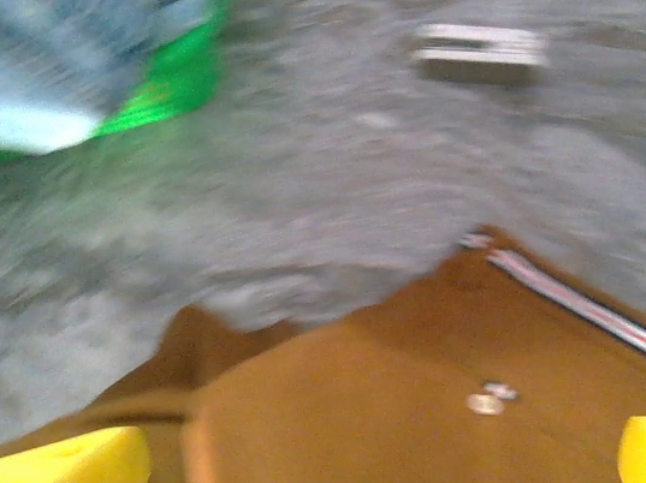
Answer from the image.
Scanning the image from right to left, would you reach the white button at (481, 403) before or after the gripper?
before

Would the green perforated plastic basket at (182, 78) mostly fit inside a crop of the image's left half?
yes

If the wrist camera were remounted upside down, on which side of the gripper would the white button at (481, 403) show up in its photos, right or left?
left

